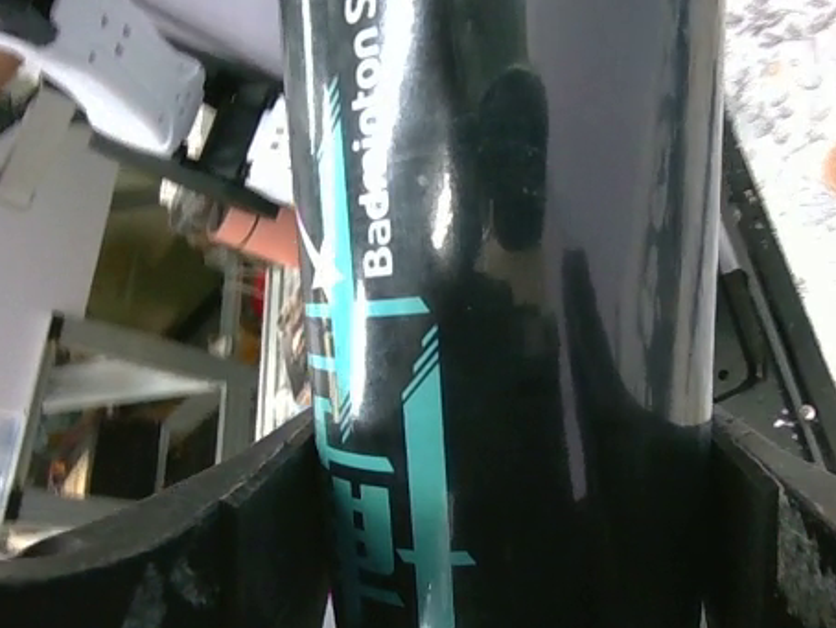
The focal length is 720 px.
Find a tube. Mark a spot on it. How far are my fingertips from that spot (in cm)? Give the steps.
Where the fingertips would meet: pixel (510, 418), depth: about 14.9 cm
Tube: pixel (501, 41), depth: about 8.9 cm
Forward = object depth - fingertip depth = 8.9 - 14.9 = -6.0 cm
Right of the fingertips: about 0.0 cm
Down from the fingertips: about -5.4 cm
Total distance = sqrt(forward^2 + right^2 + down^2) = sqrt((-6.0)^2 + 0.0^2 + (-5.4)^2) = 8.1 cm
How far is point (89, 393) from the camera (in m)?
2.338
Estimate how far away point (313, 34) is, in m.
0.097
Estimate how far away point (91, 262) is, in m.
2.232
